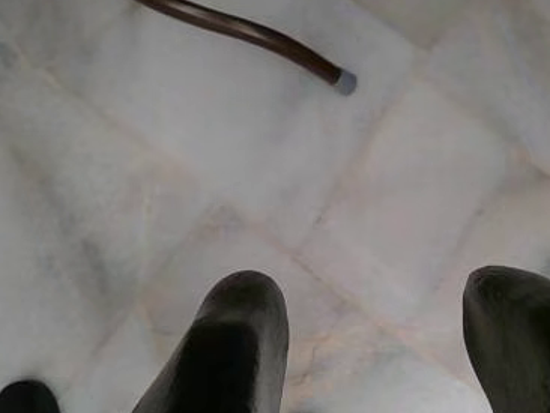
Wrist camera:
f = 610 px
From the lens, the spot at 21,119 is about 77 cm away.
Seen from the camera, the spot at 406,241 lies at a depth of 69 cm.
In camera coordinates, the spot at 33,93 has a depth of 77 cm.
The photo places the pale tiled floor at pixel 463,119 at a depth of 72 cm.
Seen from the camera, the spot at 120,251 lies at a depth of 71 cm.
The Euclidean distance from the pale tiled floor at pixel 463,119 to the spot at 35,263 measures 53 cm.
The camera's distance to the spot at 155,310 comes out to 69 cm.
